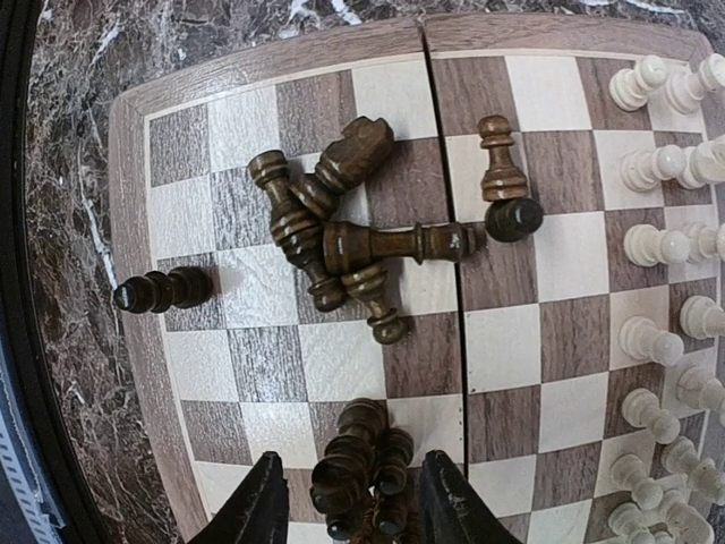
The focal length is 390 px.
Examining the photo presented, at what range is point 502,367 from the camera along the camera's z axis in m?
0.130

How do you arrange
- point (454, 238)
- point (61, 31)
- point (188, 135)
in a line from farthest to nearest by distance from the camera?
point (61, 31), point (188, 135), point (454, 238)

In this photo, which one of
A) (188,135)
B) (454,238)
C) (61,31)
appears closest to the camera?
(454,238)

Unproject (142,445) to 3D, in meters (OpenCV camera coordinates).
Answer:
(-0.121, 0.100, 0.187)

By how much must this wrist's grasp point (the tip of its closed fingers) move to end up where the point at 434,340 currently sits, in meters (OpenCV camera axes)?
(0.028, -0.028, 0.040)

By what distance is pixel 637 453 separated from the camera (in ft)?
0.407

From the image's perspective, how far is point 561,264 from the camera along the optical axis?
125 millimetres

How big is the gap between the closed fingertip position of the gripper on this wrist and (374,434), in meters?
0.033

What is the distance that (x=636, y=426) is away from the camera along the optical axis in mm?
117

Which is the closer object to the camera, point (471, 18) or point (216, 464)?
point (471, 18)

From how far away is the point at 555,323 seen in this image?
0.127 metres

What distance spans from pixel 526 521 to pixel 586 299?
9.9 centimetres

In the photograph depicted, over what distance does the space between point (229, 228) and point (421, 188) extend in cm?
7.3

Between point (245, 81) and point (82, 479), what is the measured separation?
272mm

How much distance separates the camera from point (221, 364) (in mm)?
147

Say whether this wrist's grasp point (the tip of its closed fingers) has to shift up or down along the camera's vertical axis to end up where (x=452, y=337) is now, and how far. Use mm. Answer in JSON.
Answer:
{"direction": "up", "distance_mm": 29}

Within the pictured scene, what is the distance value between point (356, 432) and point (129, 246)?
12.1 cm

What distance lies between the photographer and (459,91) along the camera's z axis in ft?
0.411

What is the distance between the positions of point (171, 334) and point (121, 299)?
0.047 m

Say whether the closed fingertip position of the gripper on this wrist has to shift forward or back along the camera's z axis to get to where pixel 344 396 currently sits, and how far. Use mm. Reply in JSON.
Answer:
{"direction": "forward", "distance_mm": 46}

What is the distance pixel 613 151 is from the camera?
0.389 ft

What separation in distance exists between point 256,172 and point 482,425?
0.400 feet

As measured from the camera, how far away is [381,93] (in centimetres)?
12.9

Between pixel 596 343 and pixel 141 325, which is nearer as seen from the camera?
pixel 596 343

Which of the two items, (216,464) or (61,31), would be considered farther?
(61,31)

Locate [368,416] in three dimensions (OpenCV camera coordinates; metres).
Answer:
(0.006, 0.050, 0.130)

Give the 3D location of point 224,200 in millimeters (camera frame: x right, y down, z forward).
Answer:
(-49, -28, 142)
